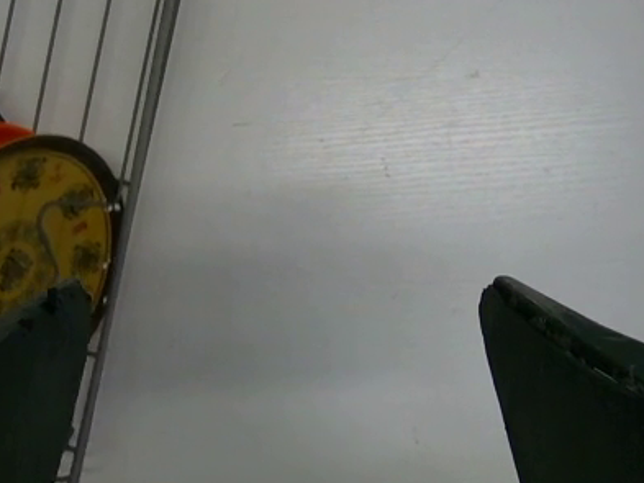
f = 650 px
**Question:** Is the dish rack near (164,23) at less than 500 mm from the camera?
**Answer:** yes

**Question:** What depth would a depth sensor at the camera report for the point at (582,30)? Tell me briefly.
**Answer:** Approximately 399 mm.

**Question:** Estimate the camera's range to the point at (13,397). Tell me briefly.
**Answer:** The depth is 107 mm.

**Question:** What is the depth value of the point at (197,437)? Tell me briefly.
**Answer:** 425 mm from the camera.

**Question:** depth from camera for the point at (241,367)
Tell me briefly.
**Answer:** It's 420 mm away.

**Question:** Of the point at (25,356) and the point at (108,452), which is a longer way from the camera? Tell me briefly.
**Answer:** The point at (108,452), it's more distant.

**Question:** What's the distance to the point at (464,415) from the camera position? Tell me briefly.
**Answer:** Approximately 425 mm.

